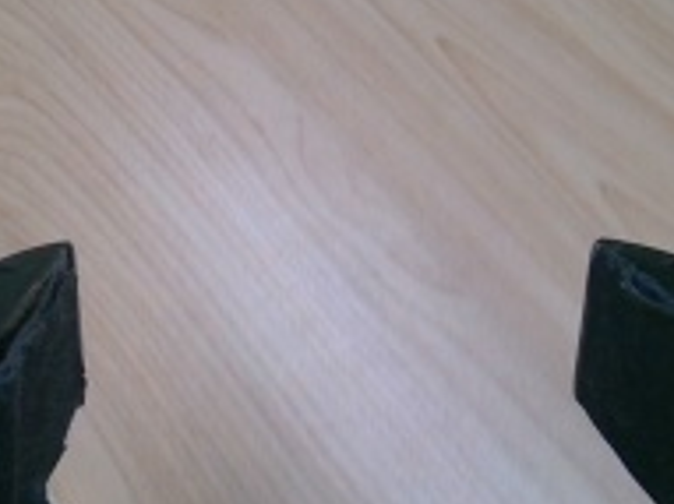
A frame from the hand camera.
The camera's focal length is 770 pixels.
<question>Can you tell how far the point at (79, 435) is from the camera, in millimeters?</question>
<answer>178 millimeters.</answer>
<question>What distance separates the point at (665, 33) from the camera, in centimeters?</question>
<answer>28.0 centimeters.</answer>
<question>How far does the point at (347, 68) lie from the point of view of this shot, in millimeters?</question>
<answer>257 millimeters.</answer>
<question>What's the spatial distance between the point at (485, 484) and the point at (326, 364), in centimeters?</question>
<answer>4.6 centimeters.</answer>
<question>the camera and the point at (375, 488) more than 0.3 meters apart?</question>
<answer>No.</answer>
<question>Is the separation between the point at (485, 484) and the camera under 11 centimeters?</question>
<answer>No.</answer>
